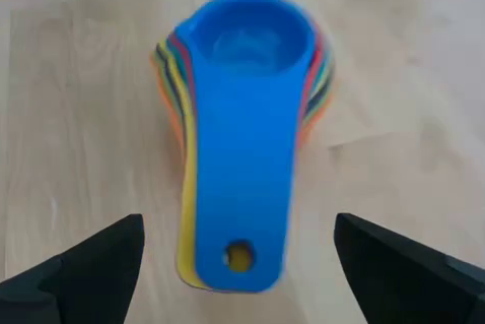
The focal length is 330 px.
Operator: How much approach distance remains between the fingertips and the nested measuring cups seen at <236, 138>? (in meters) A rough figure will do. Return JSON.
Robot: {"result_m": 0.02}
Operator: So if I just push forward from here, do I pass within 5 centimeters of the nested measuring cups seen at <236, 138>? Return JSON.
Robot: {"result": true}
